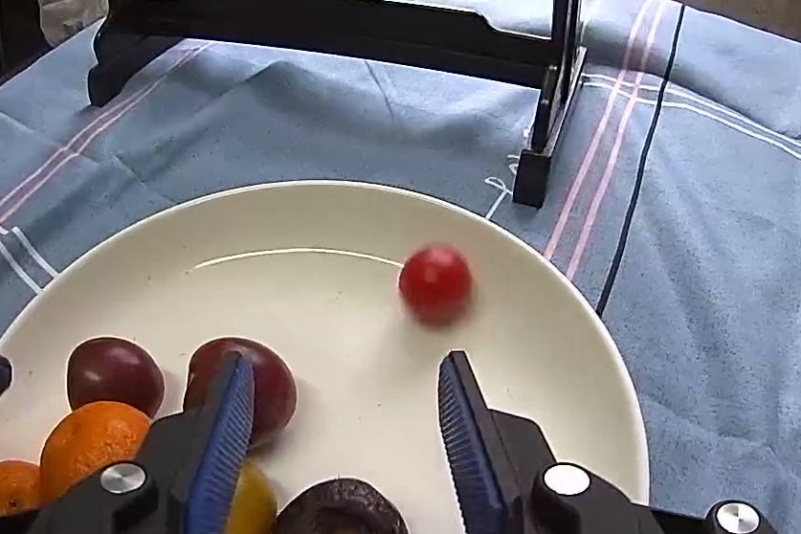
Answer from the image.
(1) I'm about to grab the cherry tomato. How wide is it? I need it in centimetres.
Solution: around 3.0 centimeters
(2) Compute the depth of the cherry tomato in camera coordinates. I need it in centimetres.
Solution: around 22.5 centimeters
